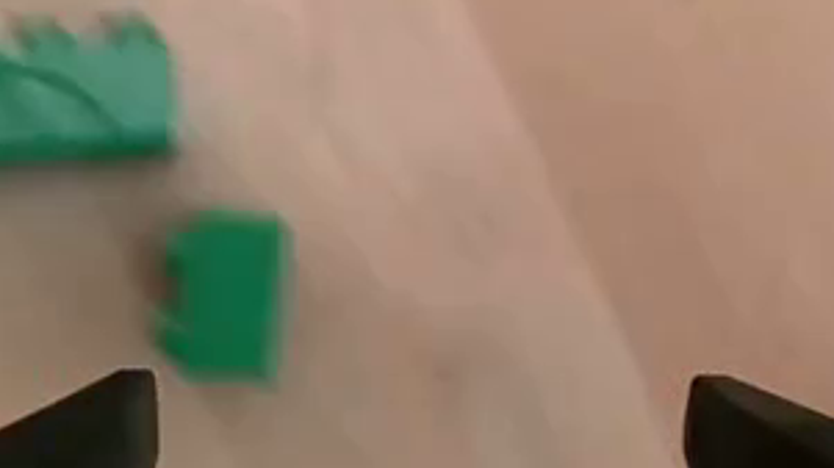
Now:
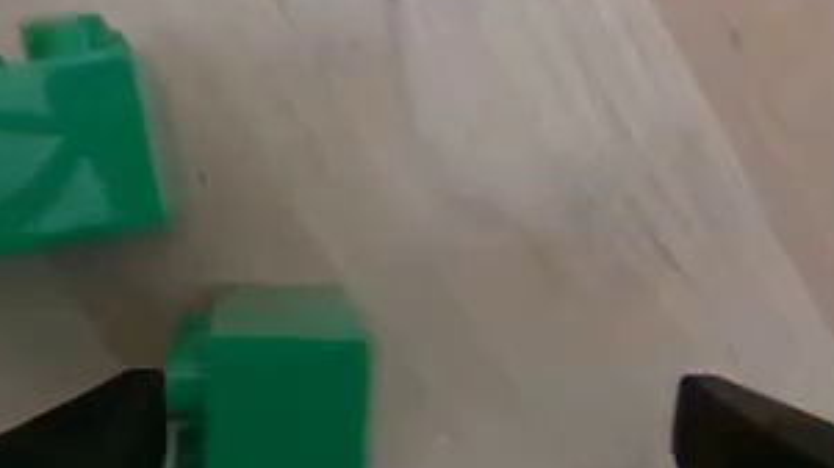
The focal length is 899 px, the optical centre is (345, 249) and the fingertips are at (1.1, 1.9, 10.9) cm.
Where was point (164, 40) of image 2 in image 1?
[181, 48]
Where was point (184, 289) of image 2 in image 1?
[171, 212]
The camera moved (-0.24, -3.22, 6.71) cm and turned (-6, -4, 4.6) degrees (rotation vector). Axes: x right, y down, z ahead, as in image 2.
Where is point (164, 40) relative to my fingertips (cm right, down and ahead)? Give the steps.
Match in image 1: (181, 48)
Lens distortion: small
Corrected for the turn = (181, 48) rotated by (6, 4, -4.6) degrees = (222, -39)
Parallax in y = -39 − 40 = -79 px
Pixels from centre = -39 − 249 = -288 px
Depth = (focal length × move down − pixels from centre × move ahead) ÷ parallax = (899 × (-3.22) − (-288) × 6.71) ÷ (-79) = (-2894.78 − (-1932.48)) ÷ (-79) = -962.3 ÷ (-79) = 12.2 cm
Right of the camera = (x − centre x) × depth ÷ focal length = (164 − 345) × 12.2 ÷ 899 = -2.5 cm
Down from the camera = (y − centre y) × depth ÷ focal length = (40 − 249) × 12.2 ÷ 899 = -2.8 cm
From the fingertips = (right, down, depth) − fingertips = (-2.5, -2.8, 12.2) − (1.1, 1.9, 10.9) = (-3.6, -4.7, 1.3) cm
If I closed now, would that point be between the fingertips? no
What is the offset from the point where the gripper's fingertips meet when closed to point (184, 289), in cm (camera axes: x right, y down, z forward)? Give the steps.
Match in image 1: (171, 212)
Lens distortion: small
Corrected for the turn = (171, 212) rotated by (6, 4, -4.6) degrees = (228, 130)
Parallax in y = 130 − 289 = -159 px
Pixels from centre = 130 − 249 = -119 px
Depth = (focal length × move down − pixels from centre × move ahead) ÷ parallax = (899 × (-3.22) − (-119) × 6.71) ÷ (-159) = (-2894.78 − (-798.49)) ÷ (-159) = -2096.29 ÷ (-159) = 13.2 cm
Right of the camera = (x − centre x) × depth ÷ focal length = (184 − 345) × 13.2 ÷ 899 = -2.4 cm
Down from the camera = (y − centre y) × depth ÷ focal length = (289 − 249) × 13.2 ÷ 899 = 0.6 cm
From the fingertips = (right, down, depth) − fingertips = (-2.4, 0.6, 13.2) − (1.1, 1.9, 10.9) = (-3.5, -1.3, 2.3) cm
If I closed now, would that point be between the fingertips? no
